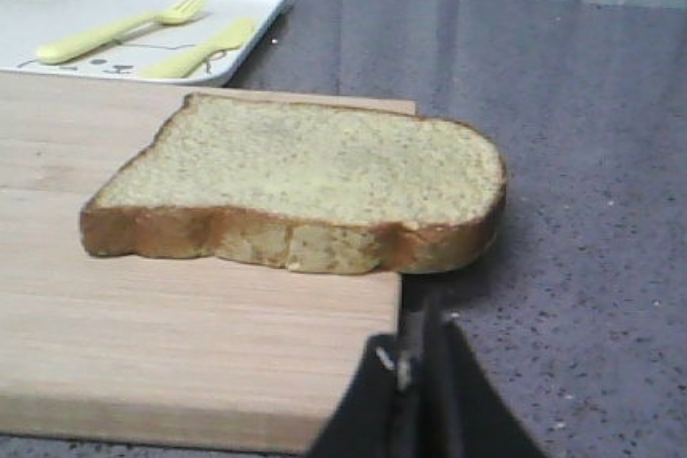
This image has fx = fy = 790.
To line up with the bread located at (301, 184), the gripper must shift left.
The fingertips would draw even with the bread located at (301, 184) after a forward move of 16.6 centimetres.
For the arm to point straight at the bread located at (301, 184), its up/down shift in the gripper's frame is 3.2 centimetres down.
